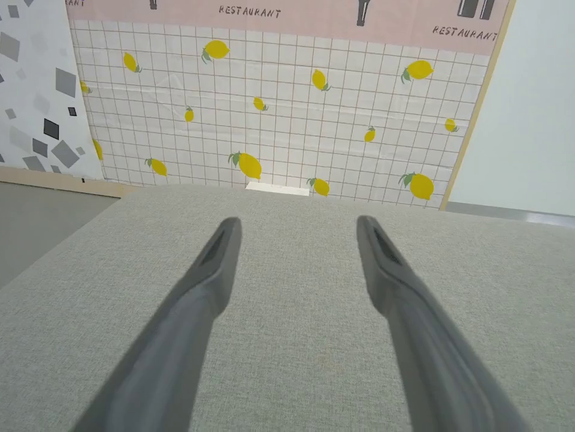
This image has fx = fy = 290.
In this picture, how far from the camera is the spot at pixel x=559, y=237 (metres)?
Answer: That's 0.445 metres.
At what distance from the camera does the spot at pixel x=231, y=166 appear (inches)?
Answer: The camera is 41.0 inches from the spot at pixel x=231, y=166.
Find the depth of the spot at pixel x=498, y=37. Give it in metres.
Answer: 0.757 metres.
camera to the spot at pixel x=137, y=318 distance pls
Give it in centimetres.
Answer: The spot at pixel x=137, y=318 sits about 26.7 centimetres away.
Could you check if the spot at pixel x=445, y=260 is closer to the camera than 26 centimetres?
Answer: no
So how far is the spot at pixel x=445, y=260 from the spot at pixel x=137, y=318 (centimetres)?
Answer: Roughly 35.0 centimetres in a straight line.
